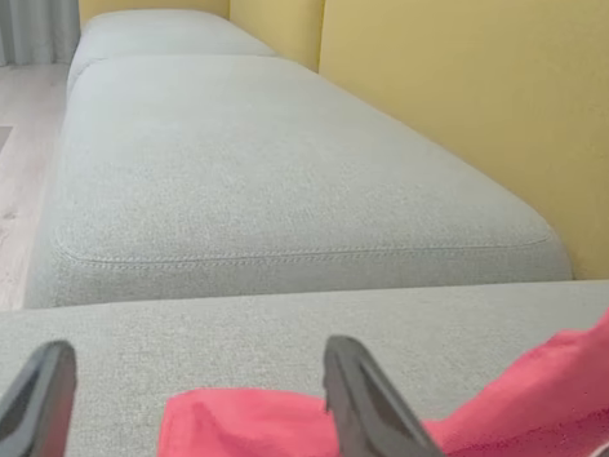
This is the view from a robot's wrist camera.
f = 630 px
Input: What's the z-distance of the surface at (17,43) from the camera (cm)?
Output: 342 centimetres
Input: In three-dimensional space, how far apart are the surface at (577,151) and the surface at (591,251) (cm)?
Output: 11 centimetres
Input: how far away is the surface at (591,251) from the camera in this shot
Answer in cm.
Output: 75 centimetres
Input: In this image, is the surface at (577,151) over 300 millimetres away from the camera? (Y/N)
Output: Y
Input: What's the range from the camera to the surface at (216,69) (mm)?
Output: 1336 millimetres
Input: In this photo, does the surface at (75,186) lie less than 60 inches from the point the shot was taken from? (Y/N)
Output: Y
